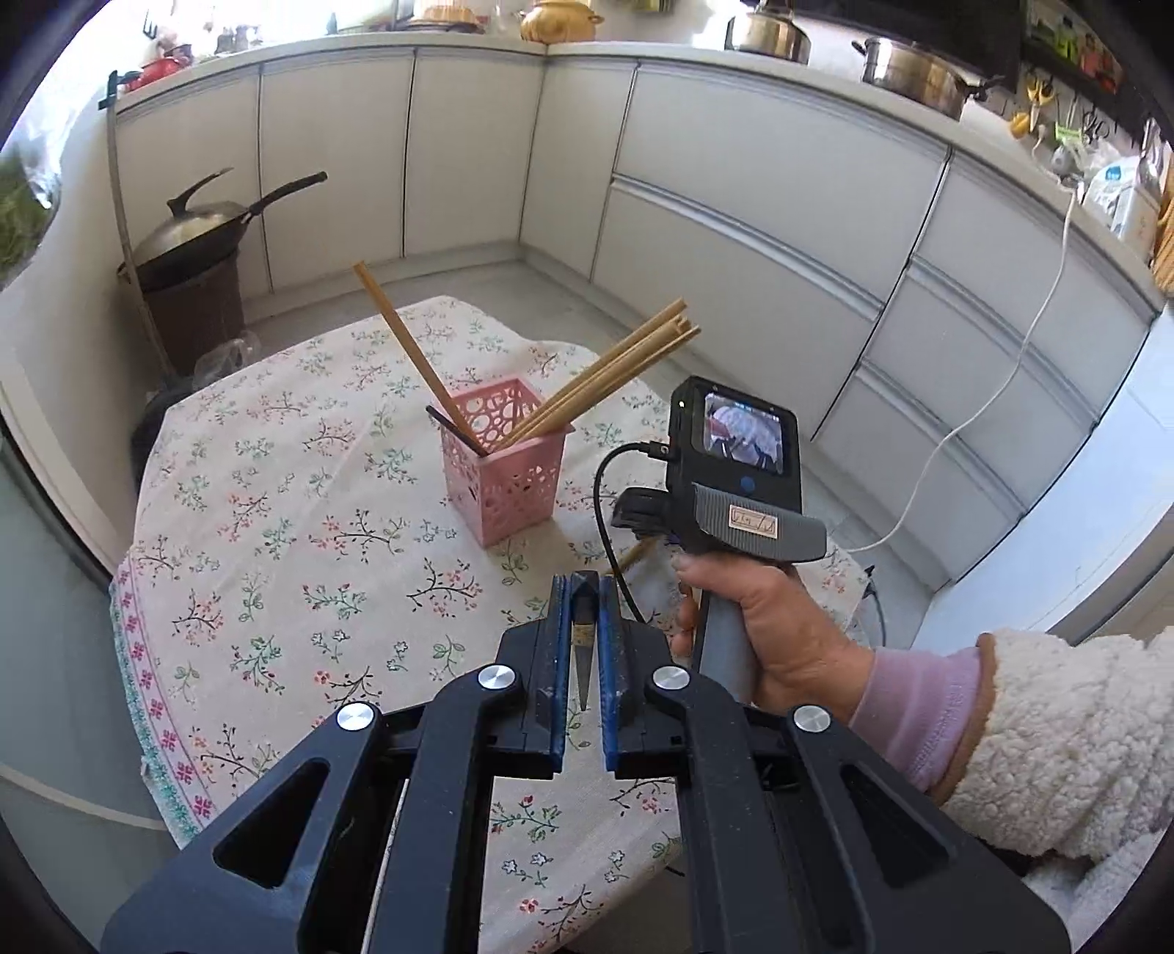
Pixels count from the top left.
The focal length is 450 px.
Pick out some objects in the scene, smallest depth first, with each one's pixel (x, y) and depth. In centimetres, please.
- wooden chopstick: [395, 322], 24.5 cm
- wooden chopstick: [661, 336], 24.5 cm
- wooden chopstick: [606, 384], 27.1 cm
- pink plastic basket: [498, 495], 31.9 cm

